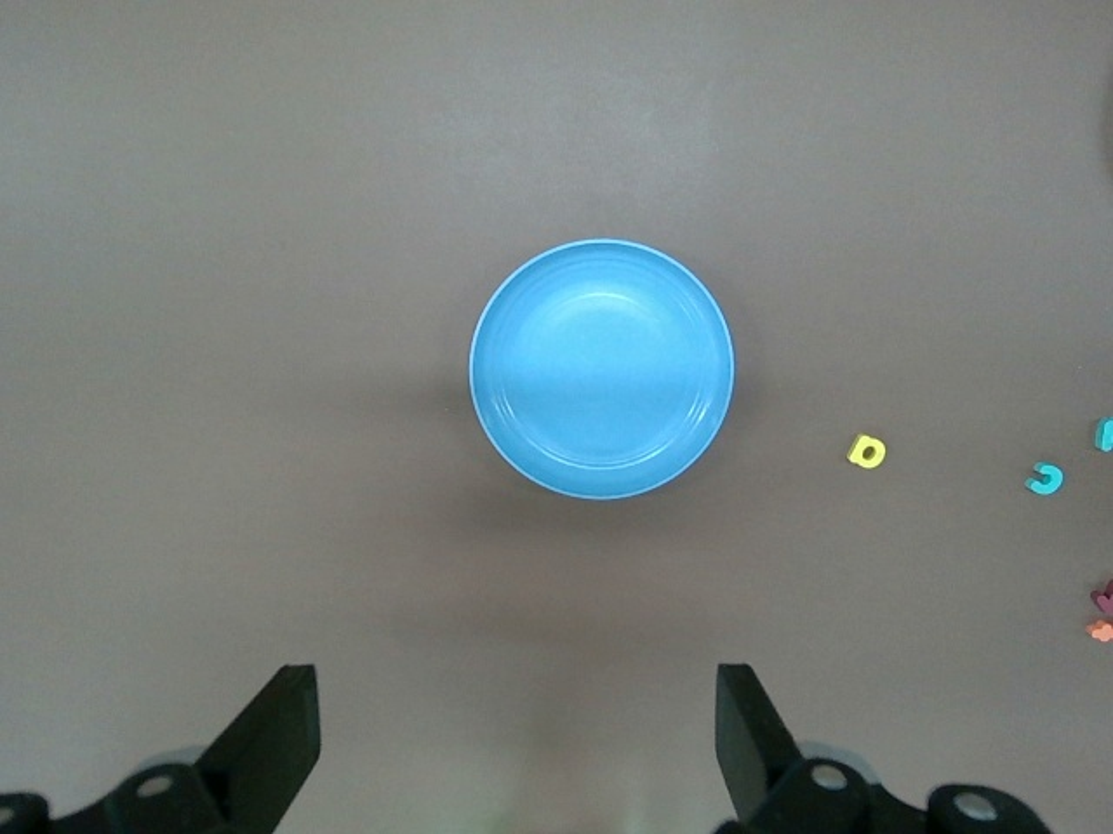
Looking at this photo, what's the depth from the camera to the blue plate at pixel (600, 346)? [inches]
20.4 in
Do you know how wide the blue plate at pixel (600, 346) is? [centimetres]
19.6 cm
